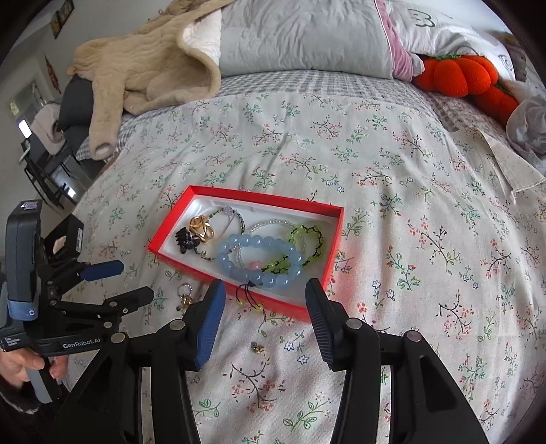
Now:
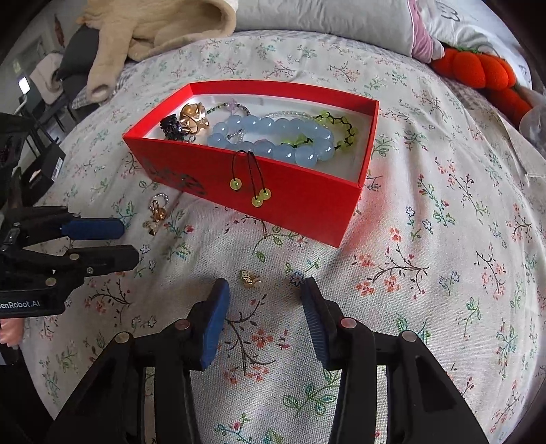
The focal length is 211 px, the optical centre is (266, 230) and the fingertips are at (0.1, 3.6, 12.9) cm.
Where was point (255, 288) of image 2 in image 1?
[262, 354]
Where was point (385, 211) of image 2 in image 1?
[353, 291]
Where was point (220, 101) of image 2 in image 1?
[219, 205]
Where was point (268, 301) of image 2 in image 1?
[271, 362]
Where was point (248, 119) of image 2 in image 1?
[242, 237]
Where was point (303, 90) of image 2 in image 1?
[283, 200]
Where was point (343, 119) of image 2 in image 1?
[314, 227]
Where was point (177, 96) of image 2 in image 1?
[183, 200]
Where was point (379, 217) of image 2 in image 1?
[348, 297]
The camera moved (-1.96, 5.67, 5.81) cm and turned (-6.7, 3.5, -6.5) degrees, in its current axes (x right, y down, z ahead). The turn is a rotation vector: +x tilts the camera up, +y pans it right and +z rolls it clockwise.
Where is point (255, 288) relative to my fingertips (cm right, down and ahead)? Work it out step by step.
Match in image 1: (262, 354)
Lens distortion: too large to triangulate
Depth: about 11.7 cm
Right of the camera = (x - centre x) * depth / focal length = (255 - 266) * 11.7 / 211 = -0.6 cm
Down from the camera = (y - centre y) * depth / focal length = (288 - 230) * 11.7 / 211 = 3.2 cm
Offset = (right, down, depth) - fingertips = (-0.6, 3.2, 11.7) - (0.1, 3.6, 12.9) = (-0.7, -0.4, -1.2) cm
Between the fingers? yes
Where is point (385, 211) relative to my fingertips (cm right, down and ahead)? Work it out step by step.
Match in image 1: (353, 291)
Lens distortion: too large to triangulate
Depth: about 13.4 cm
Right of the camera: about 8.6 cm
Down from the camera: about -1.4 cm
Offset = (right, down, depth) - fingertips = (8.6, -1.4, 13.4) - (0.1, 3.6, 12.9) = (8.5, -5.0, 0.5) cm
Between the fingers? no
